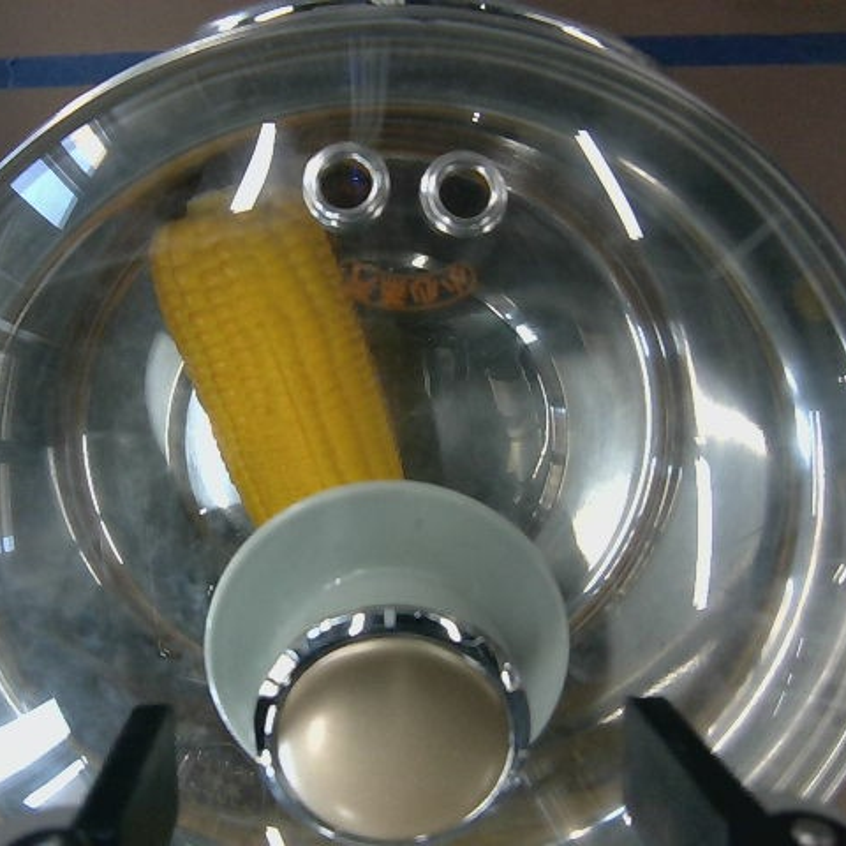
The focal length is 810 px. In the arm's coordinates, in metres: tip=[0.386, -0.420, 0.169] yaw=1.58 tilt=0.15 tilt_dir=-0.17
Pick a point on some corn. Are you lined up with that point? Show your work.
Corn: pixel (268, 371)
Spot straight below the gripper: (395, 723)
Error right in the image ≈ -0.030 m
Error up in the image ≈ 0.058 m
Image right, in the arm's axes = (cos(yaw), sin(yaw)) = (cos(1.58), sin(1.58)) = (-0.009, 1.000)
Image up, in the arm's axes = (-sin(yaw), cos(yaw)) = (-1.000, -0.009)
Move = error right × image right + error up × image up = -0.030 × (-0.009, 1.000) + 0.058 × (-1.000, -0.009) = (-0.058, -0.031) m
New position = tip + move = (0.386, -0.420) + (-0.058, -0.031) = (0.328, -0.451) m
Distance to move = √((-0.058)² + (-0.031)²) = 0.066 m
Lined up (within 0.02 m)? 0.066 ≥ 0.02, so no
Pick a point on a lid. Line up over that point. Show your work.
Lid: pixel (647, 441)
Spot straight below the gripper: (395, 723)
Error right in the image ≈ 0.085 m
Error up in the image ≈ 0.026 m
Image right, in the arm's axes = (cos(yaw), sin(yaw)) = (cos(1.58), sin(1.58)) = (-0.009, 1.000)
Image up, in the arm's axes = (-sin(yaw), cos(yaw)) = (-1.000, -0.009)
Move = error right × image right + error up × image up = 0.085 × (-0.009, 1.000) + 0.026 × (-1.000, -0.009) = (-0.027, 0.085) m
New position = tip + move = (0.386, -0.420) + (-0.027, 0.085) = (0.359, -0.335) m
Distance to move = √((-0.027)² + 0.085²) = 0.089 m
Lined up already (within 0.02 m)? 0.089 ≥ 0.02, so no
